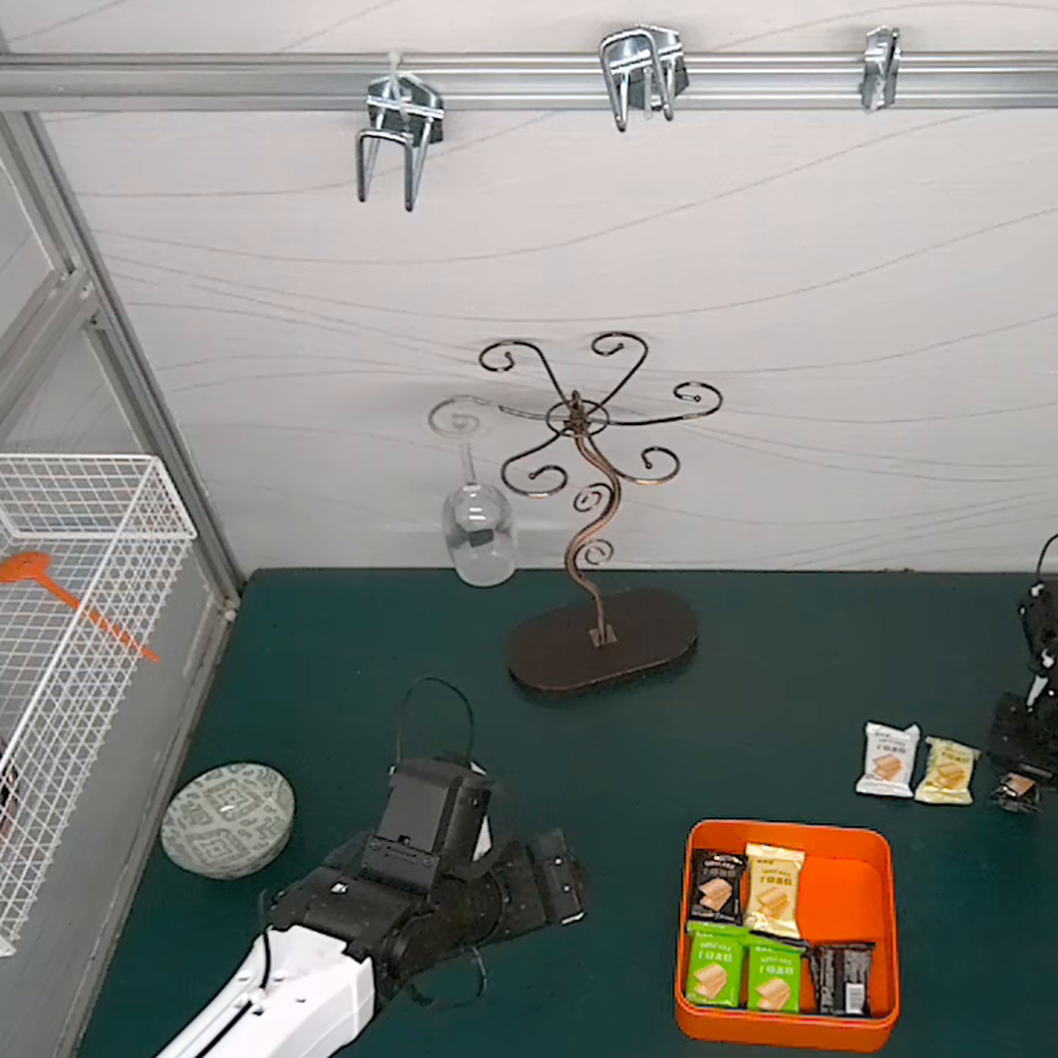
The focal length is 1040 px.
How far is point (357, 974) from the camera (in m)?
0.556
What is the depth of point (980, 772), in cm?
104.6
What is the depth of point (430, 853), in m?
0.641
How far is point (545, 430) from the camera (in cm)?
91.3
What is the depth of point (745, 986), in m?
0.884
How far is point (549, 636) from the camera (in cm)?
116.0
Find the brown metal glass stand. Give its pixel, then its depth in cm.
(644, 639), 116.2 cm
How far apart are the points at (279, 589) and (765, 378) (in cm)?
64.8
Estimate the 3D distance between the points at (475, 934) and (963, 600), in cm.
74.0
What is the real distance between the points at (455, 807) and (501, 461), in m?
0.324
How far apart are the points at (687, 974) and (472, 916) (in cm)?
24.2
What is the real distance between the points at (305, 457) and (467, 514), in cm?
28.4
